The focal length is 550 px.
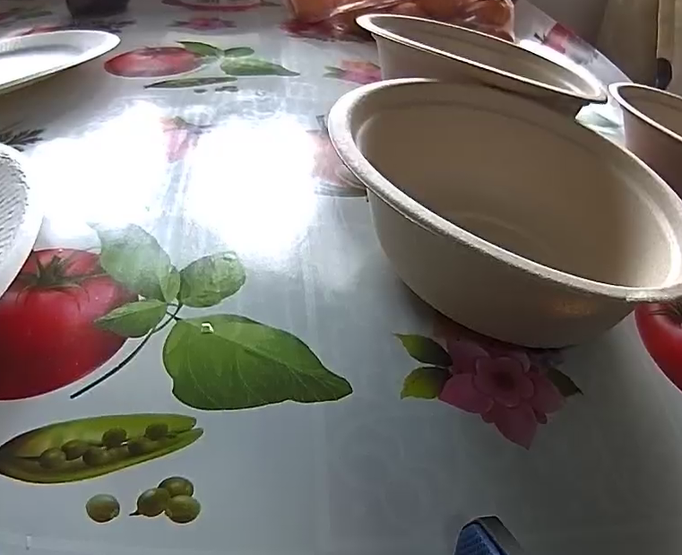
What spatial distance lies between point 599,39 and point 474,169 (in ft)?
2.106

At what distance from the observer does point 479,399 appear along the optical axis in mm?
148

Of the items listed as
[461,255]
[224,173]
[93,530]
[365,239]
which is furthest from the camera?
[224,173]

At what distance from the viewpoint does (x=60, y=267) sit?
0.166 m

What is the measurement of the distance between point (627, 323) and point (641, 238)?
0.032 metres

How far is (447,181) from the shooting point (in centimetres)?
21.4

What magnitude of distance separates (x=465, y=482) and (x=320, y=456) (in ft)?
0.121

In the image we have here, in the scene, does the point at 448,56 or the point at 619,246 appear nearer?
the point at 619,246

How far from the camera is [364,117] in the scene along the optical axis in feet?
0.606

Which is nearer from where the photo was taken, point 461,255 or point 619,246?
point 461,255

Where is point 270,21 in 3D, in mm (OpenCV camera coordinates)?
(-52, -231, 456)

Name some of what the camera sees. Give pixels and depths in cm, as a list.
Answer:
- big bowl (520,204): 21.5 cm

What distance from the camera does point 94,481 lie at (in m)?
0.110

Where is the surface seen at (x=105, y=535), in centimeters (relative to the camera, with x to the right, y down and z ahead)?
(-4.9, 5.5, 10.1)

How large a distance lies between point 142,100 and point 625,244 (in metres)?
0.248

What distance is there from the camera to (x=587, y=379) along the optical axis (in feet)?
0.532

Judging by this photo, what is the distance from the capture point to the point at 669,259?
160 mm

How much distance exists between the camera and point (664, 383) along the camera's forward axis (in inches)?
6.60
